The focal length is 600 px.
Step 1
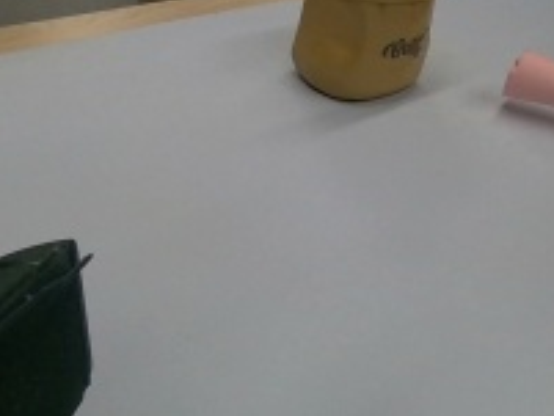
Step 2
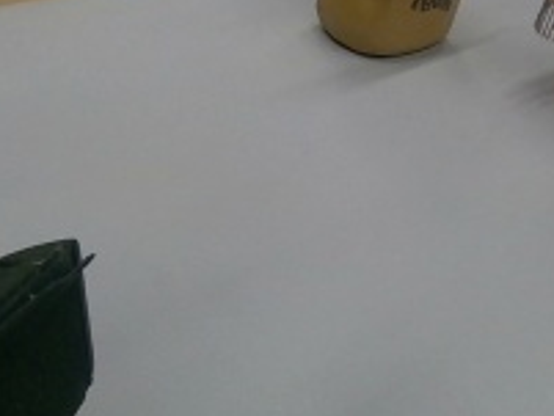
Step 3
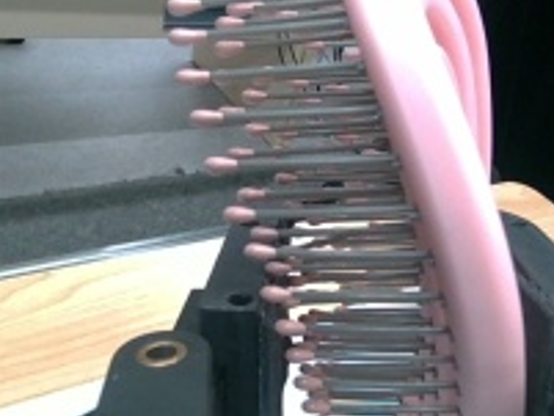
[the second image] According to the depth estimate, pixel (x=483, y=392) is 17.6cm from the camera.
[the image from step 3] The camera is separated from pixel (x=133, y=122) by 164.9cm.
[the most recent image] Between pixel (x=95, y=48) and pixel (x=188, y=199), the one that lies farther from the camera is pixel (x=95, y=48).
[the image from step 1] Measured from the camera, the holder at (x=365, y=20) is 33.1cm away.
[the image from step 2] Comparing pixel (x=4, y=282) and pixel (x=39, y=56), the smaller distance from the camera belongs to pixel (x=4, y=282).
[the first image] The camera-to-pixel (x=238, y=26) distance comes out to 45.2cm.
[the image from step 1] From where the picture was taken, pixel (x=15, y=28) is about 44.2cm away.
